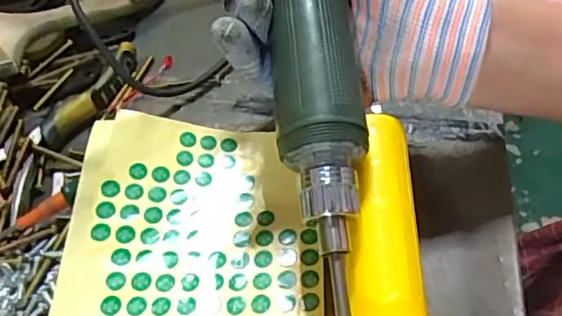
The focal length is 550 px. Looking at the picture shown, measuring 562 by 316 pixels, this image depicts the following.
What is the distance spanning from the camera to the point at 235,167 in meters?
0.325

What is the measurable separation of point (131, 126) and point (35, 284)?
0.094 meters

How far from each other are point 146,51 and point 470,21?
248 millimetres

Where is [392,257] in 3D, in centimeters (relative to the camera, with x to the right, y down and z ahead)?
(4.6, 4.0, 22.4)

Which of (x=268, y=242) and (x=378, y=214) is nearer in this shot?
(x=378, y=214)

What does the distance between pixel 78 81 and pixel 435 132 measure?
245mm

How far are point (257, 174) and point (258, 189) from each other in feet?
0.034

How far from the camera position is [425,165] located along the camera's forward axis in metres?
0.320

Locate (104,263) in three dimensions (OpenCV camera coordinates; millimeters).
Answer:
(-87, 52, 290)

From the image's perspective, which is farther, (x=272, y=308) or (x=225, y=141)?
(x=225, y=141)

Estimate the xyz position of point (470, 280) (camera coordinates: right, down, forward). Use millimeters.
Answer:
(96, 62, 276)

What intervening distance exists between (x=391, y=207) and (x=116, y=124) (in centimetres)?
16.8

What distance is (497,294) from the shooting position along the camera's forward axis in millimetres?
268

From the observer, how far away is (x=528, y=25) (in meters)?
0.254

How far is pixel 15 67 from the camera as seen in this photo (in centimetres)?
36.1

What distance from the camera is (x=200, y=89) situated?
1.230 feet

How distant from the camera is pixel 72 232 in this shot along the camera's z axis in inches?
11.59

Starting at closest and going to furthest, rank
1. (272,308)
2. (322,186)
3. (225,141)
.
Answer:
(322,186)
(272,308)
(225,141)

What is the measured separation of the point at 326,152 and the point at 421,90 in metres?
0.065

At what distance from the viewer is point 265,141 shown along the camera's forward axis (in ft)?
1.094

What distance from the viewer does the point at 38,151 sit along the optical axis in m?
0.338

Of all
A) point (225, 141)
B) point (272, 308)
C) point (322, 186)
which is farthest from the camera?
point (225, 141)
